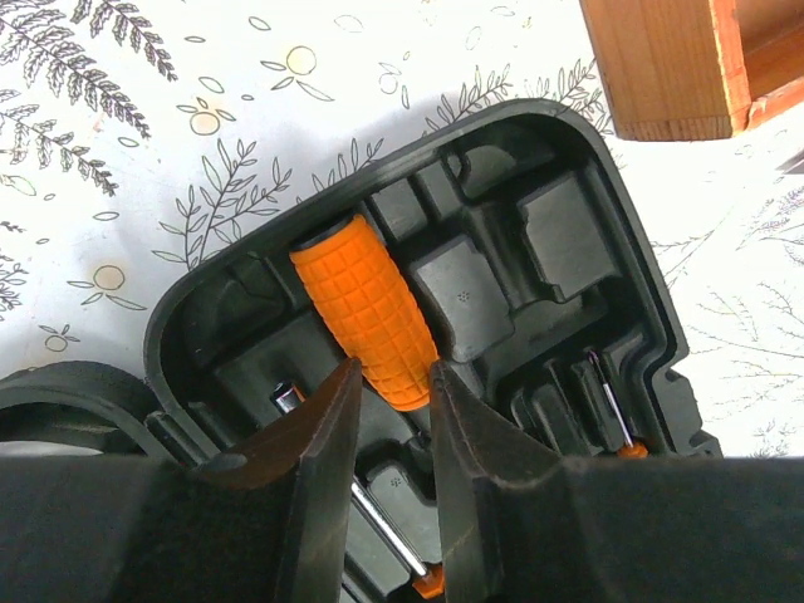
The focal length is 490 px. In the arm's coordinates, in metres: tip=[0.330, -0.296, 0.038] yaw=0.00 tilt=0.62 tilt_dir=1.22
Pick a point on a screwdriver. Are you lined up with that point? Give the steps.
Screwdriver: at (429, 581)
Going straight down, the gripper lands at: (392, 369)
Offset right in the picture ≈ 0.015 m
Offset up in the picture ≈ -0.091 m
Picture right, in the arm's axes = (cos(yaw), sin(yaw)) = (cos(0.00), sin(0.00)) = (1.000, 0.000)
Picture up, in the arm's axes = (-sin(yaw), cos(yaw)) = (0.000, 1.000)
Move = offset right × picture right + offset up × picture up = 0.015 × (1.000, 0.000) + (-0.091) × (0.000, 1.000) = (0.015, -0.091) m
New position = tip + move = (0.330, -0.296) + (0.015, -0.091) = (0.345, -0.387) m
Length of the move = √(0.015² + (-0.091)²) = 0.092 m
Lined up (within 0.02 m)? 0.092 ≥ 0.02, so no
